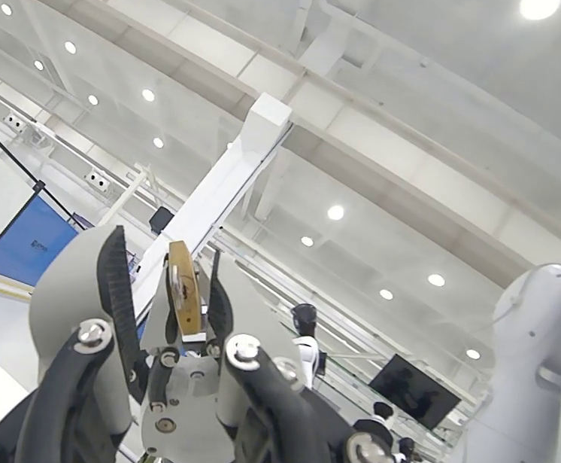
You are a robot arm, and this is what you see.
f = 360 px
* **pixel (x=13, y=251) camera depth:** 314.0 centimeters
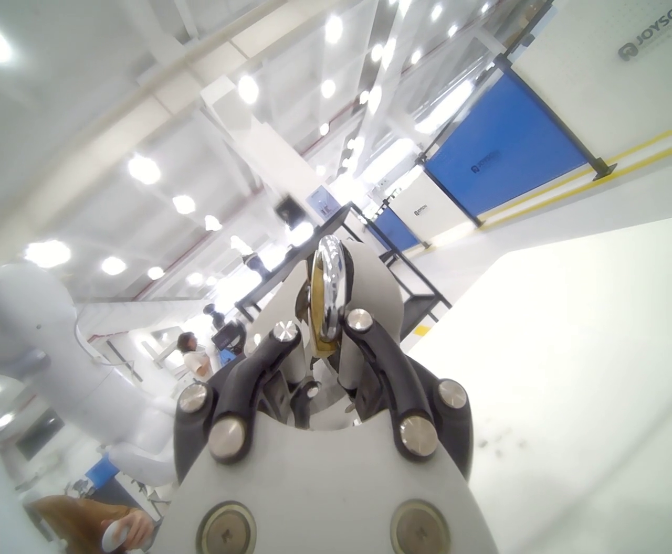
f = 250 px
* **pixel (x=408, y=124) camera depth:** 444.7 centimeters
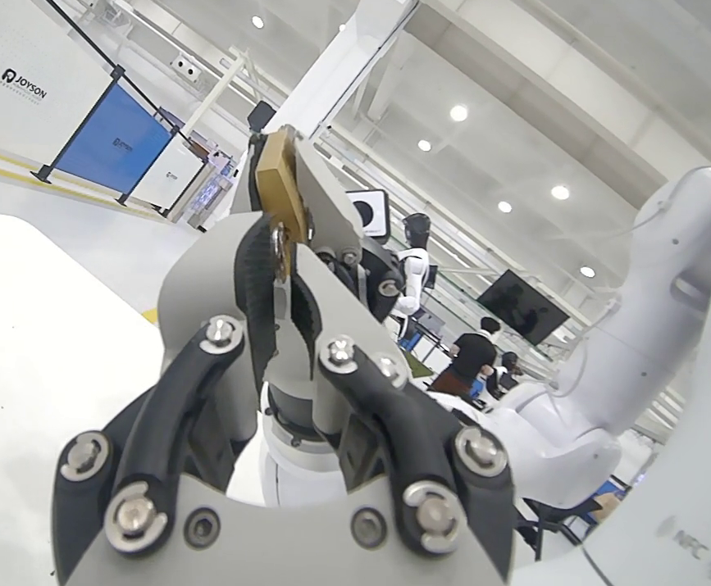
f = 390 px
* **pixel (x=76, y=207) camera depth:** 284.5 centimeters
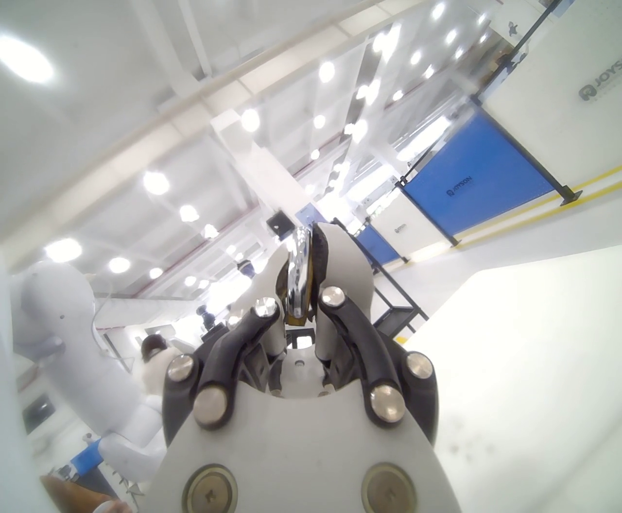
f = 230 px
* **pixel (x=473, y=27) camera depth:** 331.5 centimeters
